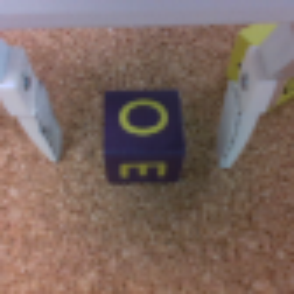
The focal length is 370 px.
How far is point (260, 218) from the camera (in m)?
0.18
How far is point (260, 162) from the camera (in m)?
0.19
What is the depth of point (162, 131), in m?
0.16
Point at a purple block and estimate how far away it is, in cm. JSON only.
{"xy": [145, 141], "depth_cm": 15.8}
